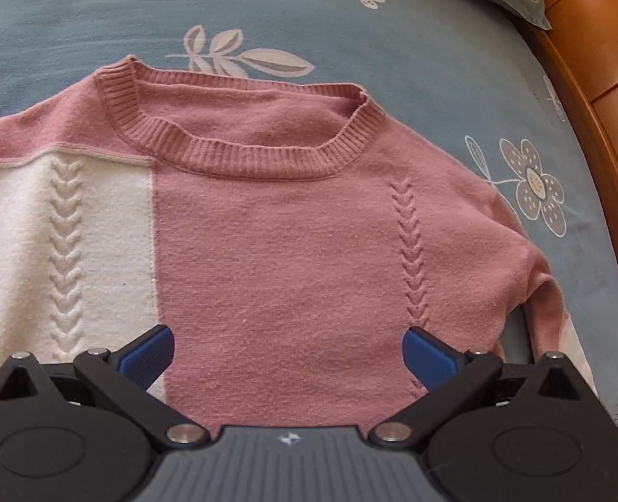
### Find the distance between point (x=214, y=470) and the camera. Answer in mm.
49 millimetres

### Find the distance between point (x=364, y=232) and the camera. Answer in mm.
247 millimetres

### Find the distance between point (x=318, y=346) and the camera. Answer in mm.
211 millimetres

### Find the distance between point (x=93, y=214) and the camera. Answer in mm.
179 millimetres

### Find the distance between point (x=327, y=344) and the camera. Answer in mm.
213 millimetres

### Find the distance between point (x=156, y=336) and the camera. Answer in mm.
120 millimetres

